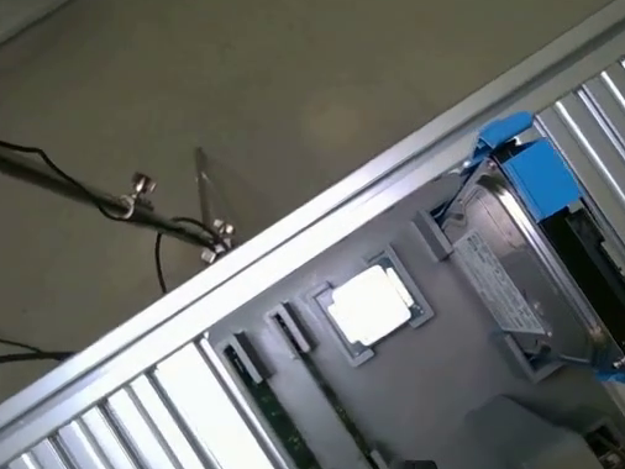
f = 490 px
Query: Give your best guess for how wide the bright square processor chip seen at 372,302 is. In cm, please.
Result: 5.1 cm
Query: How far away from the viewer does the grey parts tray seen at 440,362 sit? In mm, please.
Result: 327 mm
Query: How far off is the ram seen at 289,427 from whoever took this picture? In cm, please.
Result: 31.7 cm
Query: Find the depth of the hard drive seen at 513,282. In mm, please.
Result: 232 mm
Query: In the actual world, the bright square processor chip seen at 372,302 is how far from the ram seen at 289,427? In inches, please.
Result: 3.9 in
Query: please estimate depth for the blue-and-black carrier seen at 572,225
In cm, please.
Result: 18.3 cm
